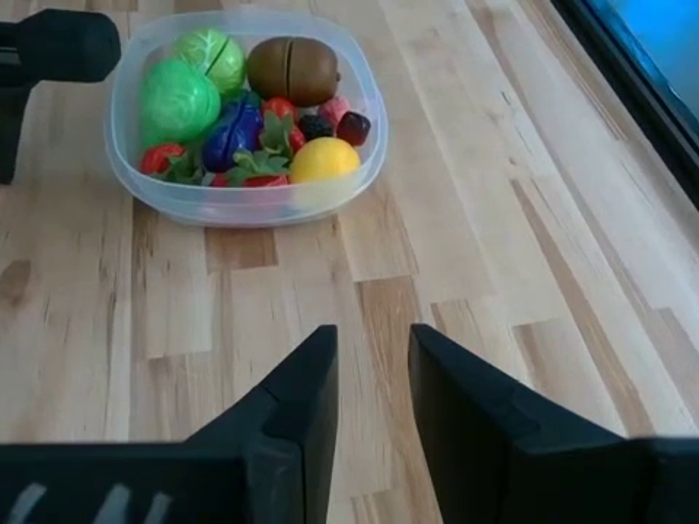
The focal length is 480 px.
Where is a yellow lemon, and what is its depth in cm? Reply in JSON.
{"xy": [328, 160], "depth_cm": 28.2}
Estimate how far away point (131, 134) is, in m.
0.300
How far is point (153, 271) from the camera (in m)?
0.285
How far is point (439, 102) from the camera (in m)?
0.390
